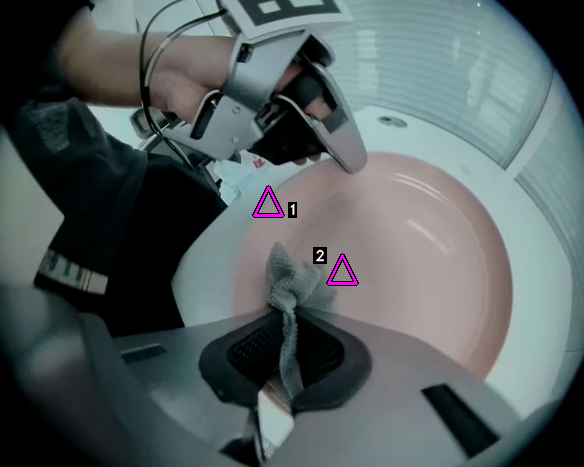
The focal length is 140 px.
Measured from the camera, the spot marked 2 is 118 mm away.
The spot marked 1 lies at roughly 124 mm from the camera.
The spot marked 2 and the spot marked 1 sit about 92 mm from each other.
